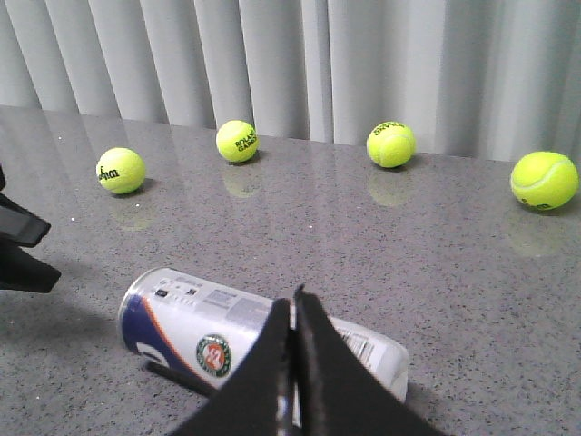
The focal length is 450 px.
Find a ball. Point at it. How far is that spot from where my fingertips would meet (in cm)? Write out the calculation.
Where the fingertips would meet: at (299, 330), depth ≈ 11.7 cm
Ball: at (546, 176), depth ≈ 50.0 cm
Forward = object depth - fingertip depth = 50.0 - 11.7 = 38.3 cm
Right of the fingertips ≈ 28.4 cm
Down from the fingertips ≈ -6.6 cm
Distance = √(forward² + right² + down²) = √(38.3² + 28.4² + (-6.6)²) = 48.1 cm
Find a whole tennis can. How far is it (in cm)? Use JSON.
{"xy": [194, 326], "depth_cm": 30.2}
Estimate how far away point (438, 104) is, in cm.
66.6
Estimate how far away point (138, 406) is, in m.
0.344
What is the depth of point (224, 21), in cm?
78.3
